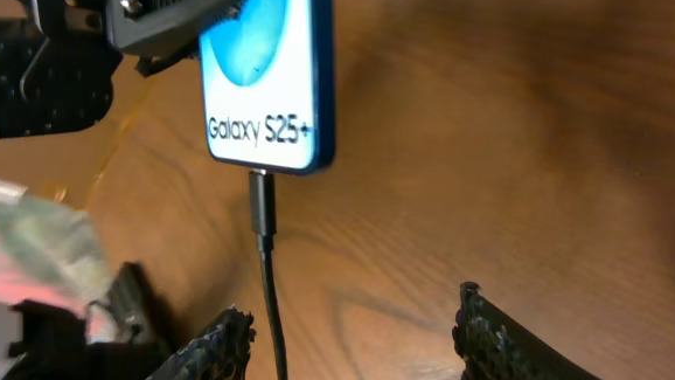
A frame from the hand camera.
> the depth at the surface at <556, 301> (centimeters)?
22.4 cm
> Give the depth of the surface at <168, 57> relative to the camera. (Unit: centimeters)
18.1 cm
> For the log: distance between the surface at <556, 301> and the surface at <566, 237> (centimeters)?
3.9 cm
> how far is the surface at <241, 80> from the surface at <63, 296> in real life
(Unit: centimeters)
99.5 cm
